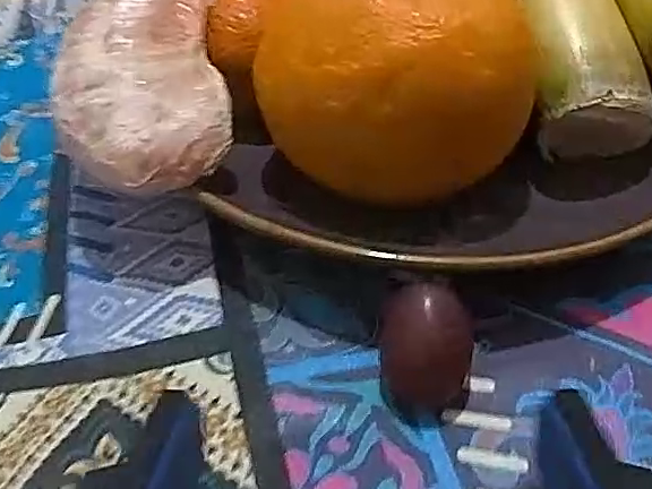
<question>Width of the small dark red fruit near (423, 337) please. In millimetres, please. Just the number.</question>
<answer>19</answer>
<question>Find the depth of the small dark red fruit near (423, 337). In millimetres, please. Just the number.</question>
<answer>140</answer>
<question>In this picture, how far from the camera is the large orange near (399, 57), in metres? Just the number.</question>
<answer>0.137</answer>
